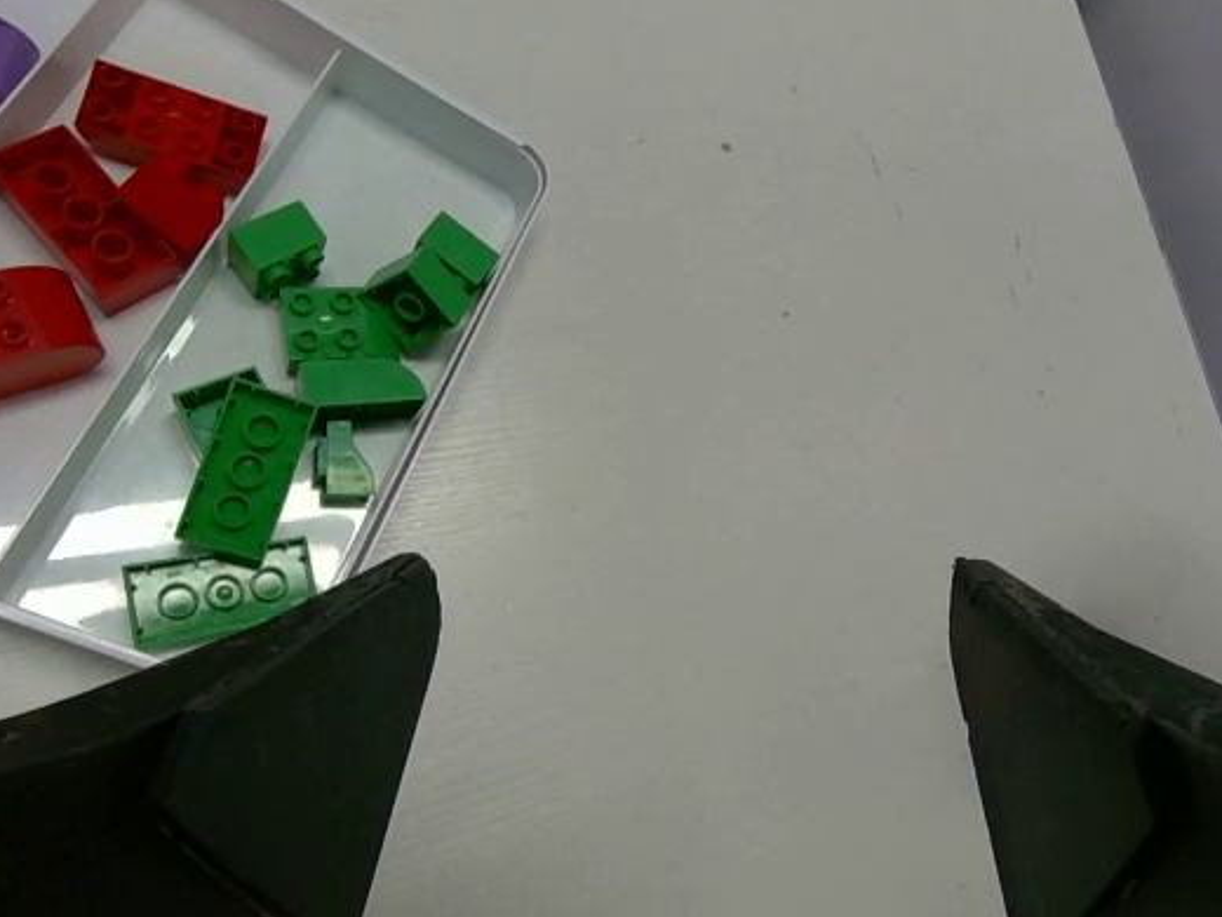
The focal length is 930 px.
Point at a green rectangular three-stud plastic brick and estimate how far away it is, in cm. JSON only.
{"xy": [247, 471], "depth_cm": 35.1}
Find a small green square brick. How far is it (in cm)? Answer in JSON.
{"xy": [330, 323], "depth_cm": 38.4}
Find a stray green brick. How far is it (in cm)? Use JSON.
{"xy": [184, 600], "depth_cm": 34.8}
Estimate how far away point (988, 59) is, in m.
0.677
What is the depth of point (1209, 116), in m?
0.737
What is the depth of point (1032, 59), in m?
0.703
